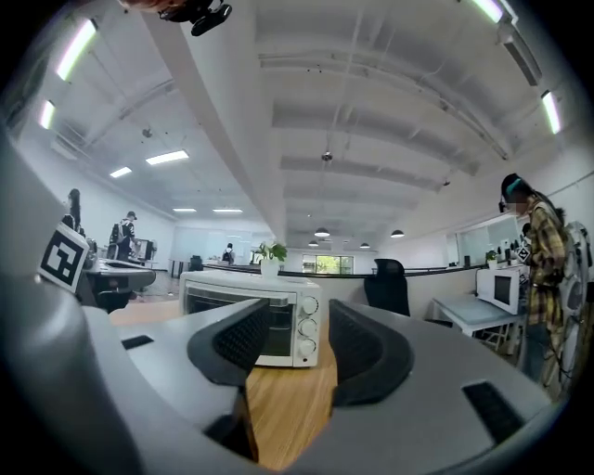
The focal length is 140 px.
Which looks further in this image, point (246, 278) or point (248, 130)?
point (248, 130)

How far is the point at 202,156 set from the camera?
2995 millimetres

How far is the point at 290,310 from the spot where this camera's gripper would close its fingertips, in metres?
0.32

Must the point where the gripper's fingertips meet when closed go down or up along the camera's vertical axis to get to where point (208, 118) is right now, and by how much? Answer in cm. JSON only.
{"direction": "up", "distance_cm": 98.9}

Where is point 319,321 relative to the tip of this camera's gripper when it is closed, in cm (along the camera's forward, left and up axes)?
(24.7, -6.7, -19.1)

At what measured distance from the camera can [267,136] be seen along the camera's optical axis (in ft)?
7.10

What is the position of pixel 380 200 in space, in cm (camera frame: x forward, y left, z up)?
(455.1, -296.1, 119.6)

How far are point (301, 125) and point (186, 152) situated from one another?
6.904ft

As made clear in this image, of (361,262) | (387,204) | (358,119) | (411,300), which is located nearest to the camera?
(411,300)

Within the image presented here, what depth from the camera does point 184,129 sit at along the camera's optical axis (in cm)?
207.3

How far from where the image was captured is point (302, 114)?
201.0cm

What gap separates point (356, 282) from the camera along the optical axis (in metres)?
1.00

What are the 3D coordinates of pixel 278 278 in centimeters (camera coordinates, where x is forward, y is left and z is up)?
(48.0, 6.8, -15.7)

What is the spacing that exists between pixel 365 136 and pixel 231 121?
7.618ft

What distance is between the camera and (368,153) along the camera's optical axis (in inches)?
110.86

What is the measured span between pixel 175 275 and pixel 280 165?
5.76 m

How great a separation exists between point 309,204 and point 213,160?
349.1 cm

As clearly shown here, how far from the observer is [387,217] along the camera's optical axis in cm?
550.7

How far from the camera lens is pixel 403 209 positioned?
15.319ft

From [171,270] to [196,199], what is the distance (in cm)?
315.9

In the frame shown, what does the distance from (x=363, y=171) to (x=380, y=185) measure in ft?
3.22

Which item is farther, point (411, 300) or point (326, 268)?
point (326, 268)

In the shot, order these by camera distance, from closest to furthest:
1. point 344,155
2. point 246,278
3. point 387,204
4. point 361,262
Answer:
point 246,278, point 344,155, point 387,204, point 361,262

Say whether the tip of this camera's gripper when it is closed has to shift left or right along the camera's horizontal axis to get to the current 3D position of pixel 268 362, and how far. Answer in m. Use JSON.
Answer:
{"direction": "left", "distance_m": 0.079}

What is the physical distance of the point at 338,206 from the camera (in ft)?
17.10

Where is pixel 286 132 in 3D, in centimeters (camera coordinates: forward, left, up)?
(248.1, 24.2, 206.9)

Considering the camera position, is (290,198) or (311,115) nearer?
(311,115)
